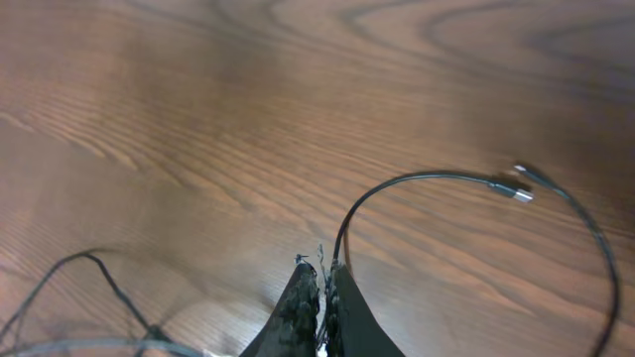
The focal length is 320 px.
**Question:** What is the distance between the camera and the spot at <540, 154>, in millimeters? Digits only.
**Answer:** 286

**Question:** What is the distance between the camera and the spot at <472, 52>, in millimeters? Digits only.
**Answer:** 324

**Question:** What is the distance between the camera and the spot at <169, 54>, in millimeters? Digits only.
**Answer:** 441

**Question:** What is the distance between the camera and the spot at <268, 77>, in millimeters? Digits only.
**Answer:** 386

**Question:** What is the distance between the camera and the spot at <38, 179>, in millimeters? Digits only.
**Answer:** 460

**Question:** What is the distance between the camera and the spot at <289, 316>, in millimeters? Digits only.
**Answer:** 64

